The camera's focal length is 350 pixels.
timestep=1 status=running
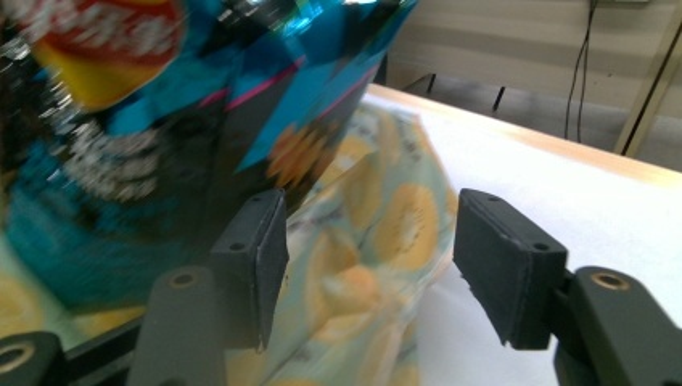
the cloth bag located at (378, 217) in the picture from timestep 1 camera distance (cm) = 22.7
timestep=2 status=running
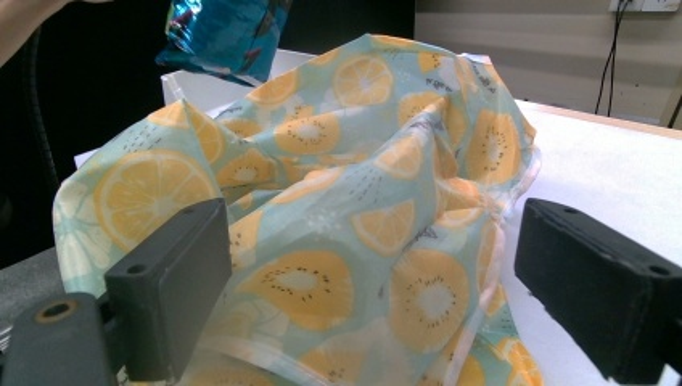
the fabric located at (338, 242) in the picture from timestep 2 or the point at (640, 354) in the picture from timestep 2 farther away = fabric located at (338, 242) in the picture from timestep 2
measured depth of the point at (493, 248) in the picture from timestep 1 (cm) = 8.3
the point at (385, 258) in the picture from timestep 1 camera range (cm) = 21.5
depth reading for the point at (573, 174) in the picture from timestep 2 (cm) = 33.1
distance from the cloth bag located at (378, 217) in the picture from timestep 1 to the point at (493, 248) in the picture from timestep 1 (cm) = 14.5
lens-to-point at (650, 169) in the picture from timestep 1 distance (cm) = 36.8
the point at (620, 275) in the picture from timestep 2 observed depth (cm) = 6.2
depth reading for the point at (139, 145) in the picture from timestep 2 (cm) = 13.0
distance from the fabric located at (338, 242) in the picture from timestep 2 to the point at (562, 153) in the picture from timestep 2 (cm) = 33.8
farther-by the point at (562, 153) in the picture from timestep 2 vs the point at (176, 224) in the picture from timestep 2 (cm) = 28.2
